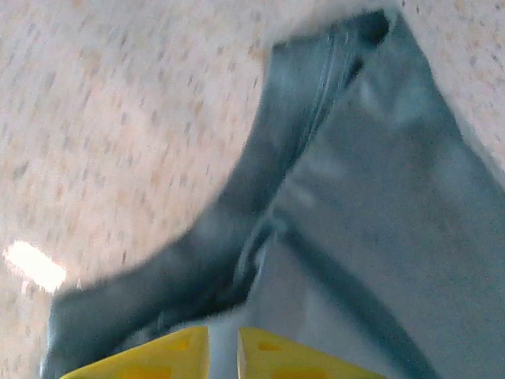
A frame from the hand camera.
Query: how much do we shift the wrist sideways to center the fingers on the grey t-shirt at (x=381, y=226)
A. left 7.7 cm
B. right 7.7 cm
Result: B. right 7.7 cm
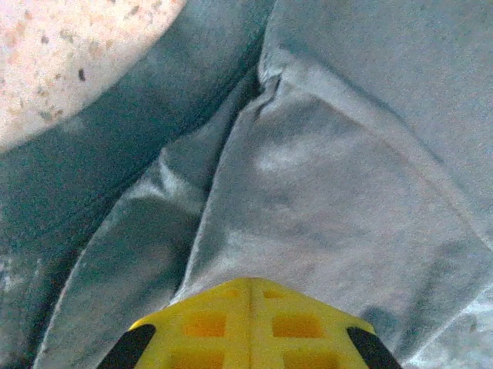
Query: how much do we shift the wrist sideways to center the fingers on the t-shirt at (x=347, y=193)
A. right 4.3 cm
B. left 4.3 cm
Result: A. right 4.3 cm
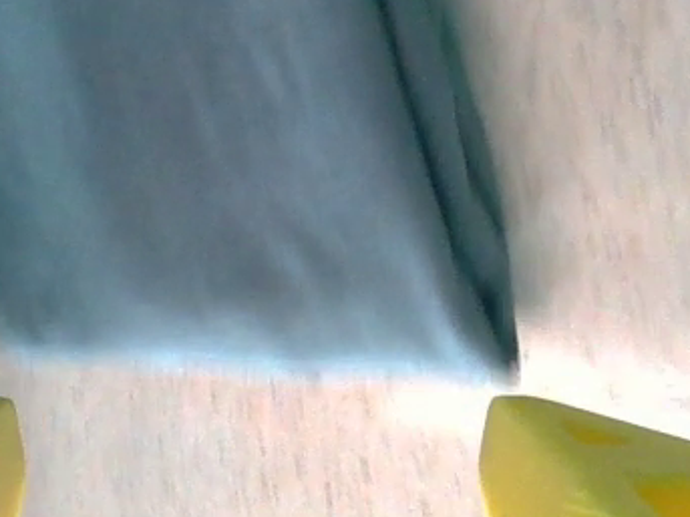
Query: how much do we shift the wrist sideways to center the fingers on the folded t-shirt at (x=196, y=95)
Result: Left 1.5 cm
